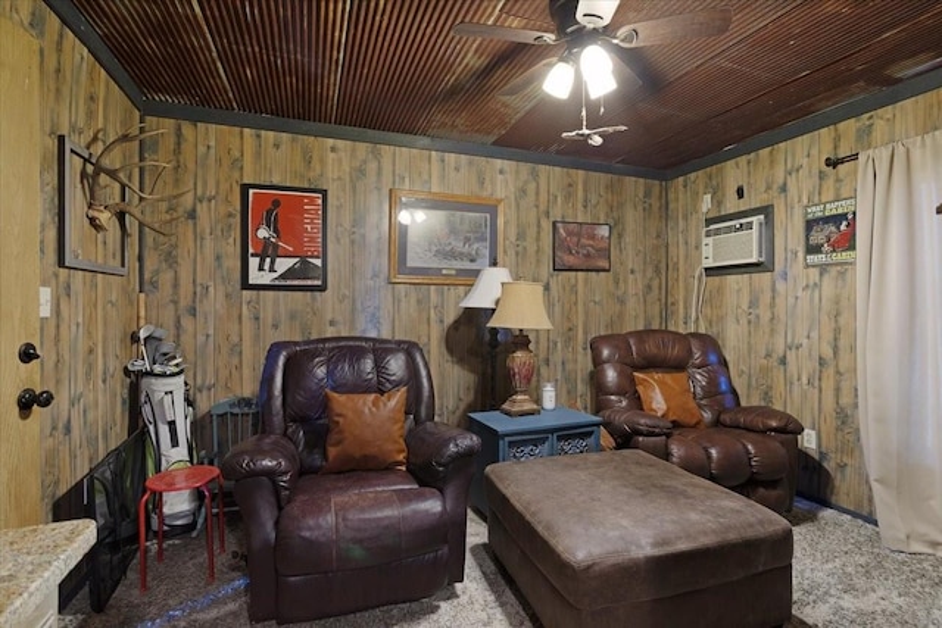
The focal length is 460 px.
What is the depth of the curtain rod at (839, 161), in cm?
284.4
